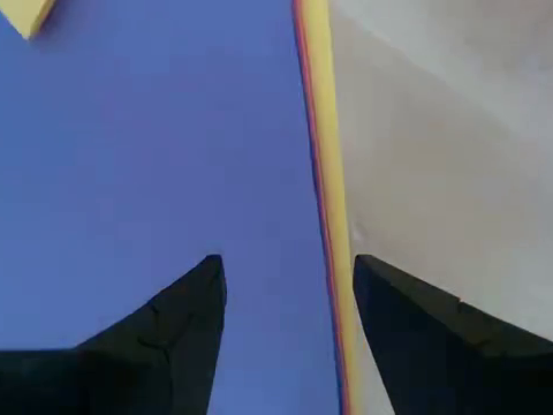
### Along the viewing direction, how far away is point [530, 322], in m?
0.141 m

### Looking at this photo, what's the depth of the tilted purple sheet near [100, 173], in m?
0.179 m

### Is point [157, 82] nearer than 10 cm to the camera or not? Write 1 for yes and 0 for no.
0

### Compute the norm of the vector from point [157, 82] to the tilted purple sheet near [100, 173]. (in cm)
5.2 cm

